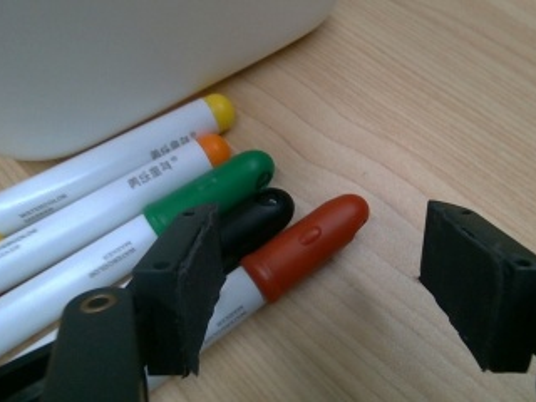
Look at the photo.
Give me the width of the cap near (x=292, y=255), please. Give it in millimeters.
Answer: Best guess: 16 millimeters.
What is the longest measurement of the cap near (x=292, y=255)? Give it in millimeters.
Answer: Probably 46 millimeters.
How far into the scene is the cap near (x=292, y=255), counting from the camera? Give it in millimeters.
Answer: I'd say 114 millimeters.
